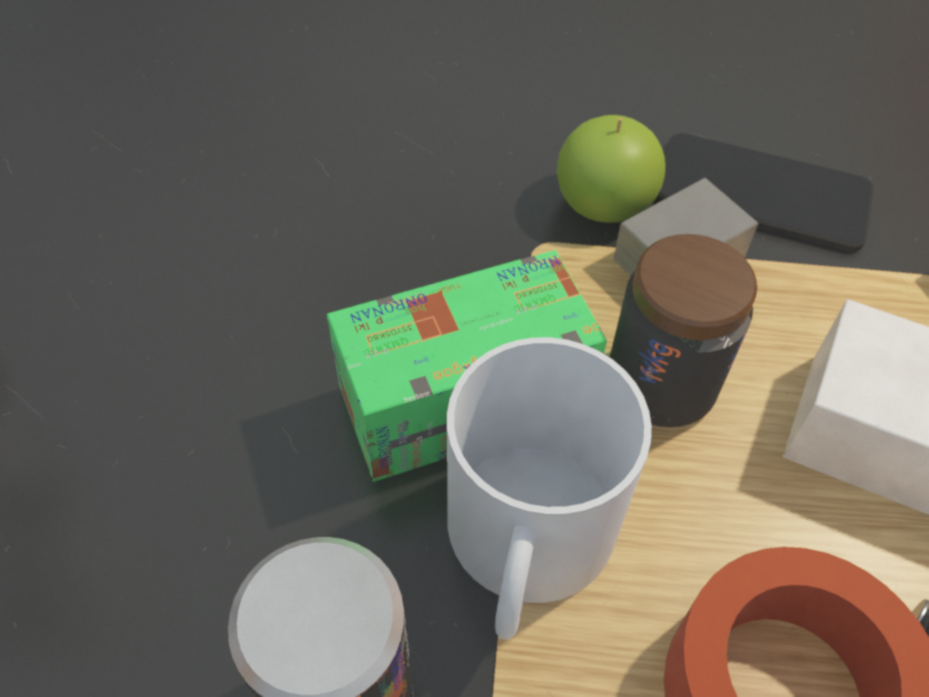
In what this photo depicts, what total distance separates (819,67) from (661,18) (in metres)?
0.13

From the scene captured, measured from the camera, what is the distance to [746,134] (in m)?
0.68

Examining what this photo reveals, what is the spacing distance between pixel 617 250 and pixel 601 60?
0.690ft

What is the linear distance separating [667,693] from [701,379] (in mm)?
159

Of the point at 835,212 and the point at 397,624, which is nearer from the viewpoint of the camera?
the point at 397,624

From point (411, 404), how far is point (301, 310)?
0.15 m

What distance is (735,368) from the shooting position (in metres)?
0.56

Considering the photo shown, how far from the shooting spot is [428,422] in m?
0.48

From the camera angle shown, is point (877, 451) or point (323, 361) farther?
point (323, 361)

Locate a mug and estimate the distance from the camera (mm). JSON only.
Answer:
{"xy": [542, 455], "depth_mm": 519}

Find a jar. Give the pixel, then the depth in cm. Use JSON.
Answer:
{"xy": [684, 324], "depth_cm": 45.5}

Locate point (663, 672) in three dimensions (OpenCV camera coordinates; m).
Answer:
(0.098, 0.159, 0.455)

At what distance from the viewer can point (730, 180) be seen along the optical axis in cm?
64.3

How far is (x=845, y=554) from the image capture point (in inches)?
19.34

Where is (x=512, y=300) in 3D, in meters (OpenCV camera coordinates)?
(0.026, -0.026, 0.496)

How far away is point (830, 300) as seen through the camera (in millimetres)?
591

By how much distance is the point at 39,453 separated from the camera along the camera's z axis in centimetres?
52.2

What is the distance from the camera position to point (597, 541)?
1.405 feet

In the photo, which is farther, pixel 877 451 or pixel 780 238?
pixel 780 238
